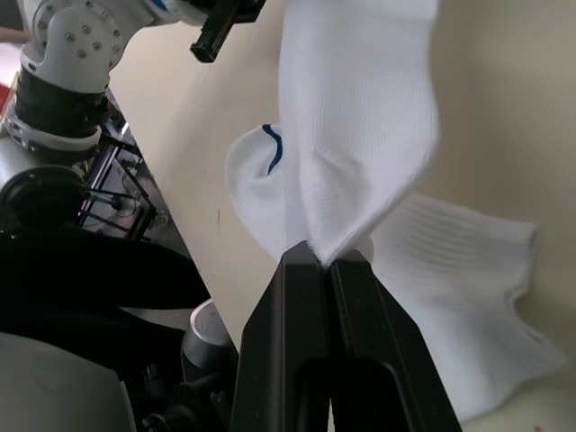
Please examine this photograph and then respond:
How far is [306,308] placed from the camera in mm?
64

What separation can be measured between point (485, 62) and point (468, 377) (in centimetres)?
14.3

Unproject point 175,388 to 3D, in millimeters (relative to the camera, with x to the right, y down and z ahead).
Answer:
(-118, 180, 366)

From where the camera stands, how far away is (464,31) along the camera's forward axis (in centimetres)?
18.0

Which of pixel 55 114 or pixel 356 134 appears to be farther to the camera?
pixel 55 114

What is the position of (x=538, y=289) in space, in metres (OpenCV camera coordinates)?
(0.094, 0.028, 0.130)

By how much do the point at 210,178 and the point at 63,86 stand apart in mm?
125

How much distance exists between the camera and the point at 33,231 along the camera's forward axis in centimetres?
30.3

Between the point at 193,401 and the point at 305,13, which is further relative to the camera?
the point at 193,401

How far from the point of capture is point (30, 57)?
0.761 ft

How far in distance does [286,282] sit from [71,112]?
26.9 centimetres

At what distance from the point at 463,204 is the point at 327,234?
0.103 m

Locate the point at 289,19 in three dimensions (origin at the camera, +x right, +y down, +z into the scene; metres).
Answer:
(0.001, -0.103, 0.183)

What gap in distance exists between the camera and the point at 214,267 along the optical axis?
0.884 feet

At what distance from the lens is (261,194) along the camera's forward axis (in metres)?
0.251

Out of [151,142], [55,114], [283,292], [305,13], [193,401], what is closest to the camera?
[283,292]

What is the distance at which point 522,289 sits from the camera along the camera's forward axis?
133 mm

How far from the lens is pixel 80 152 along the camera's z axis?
0.953 ft

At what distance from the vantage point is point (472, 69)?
0.564ft

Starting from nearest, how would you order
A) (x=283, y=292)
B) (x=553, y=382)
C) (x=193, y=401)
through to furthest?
(x=283, y=292) → (x=553, y=382) → (x=193, y=401)

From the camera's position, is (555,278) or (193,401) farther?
(193,401)

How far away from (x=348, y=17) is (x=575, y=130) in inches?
4.35
